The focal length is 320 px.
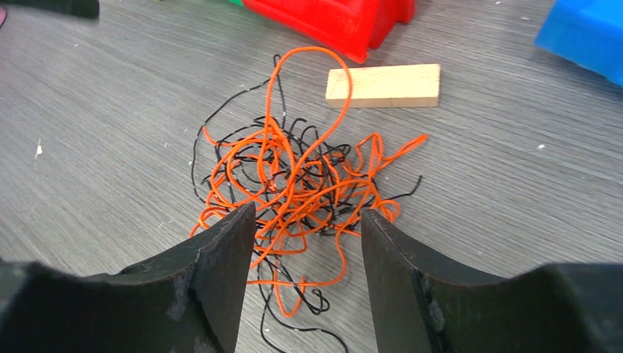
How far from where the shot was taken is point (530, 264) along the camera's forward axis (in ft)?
0.567

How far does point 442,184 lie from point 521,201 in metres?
0.044

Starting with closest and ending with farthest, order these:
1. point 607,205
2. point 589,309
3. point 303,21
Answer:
point 589,309 < point 607,205 < point 303,21

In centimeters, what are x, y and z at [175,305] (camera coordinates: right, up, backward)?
(-2.8, -2.6, -6.4)

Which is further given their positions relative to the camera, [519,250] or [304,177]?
[304,177]

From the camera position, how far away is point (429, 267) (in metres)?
0.078

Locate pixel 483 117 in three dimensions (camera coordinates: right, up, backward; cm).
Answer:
(10.8, 3.8, -20.1)

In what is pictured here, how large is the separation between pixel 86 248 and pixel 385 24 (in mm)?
305

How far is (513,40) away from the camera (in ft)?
0.682

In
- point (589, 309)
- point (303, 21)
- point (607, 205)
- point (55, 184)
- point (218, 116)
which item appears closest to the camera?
point (589, 309)

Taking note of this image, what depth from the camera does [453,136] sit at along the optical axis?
204 millimetres

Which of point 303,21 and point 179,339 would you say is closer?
point 179,339

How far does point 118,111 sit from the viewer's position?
308 millimetres

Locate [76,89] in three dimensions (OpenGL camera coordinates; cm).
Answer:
(-25.4, 9.5, -33.8)

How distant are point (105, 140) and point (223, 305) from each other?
10.91 inches

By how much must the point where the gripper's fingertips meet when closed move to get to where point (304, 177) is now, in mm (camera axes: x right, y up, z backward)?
(-3, 17, -65)

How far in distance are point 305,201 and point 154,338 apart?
142 millimetres

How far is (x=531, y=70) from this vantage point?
0.655ft

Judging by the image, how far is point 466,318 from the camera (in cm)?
5.4

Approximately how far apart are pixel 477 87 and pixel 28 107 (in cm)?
45.6

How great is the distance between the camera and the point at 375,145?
213 mm

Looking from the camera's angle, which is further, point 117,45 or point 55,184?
point 117,45

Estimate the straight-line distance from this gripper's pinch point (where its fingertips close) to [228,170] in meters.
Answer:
0.062

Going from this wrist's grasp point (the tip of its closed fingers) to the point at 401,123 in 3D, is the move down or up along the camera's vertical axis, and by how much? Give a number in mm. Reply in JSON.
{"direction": "up", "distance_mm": 54}

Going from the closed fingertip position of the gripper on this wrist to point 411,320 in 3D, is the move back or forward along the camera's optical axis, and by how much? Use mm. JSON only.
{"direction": "back", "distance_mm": 75}

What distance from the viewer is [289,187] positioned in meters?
0.167

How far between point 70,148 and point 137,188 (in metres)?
0.106
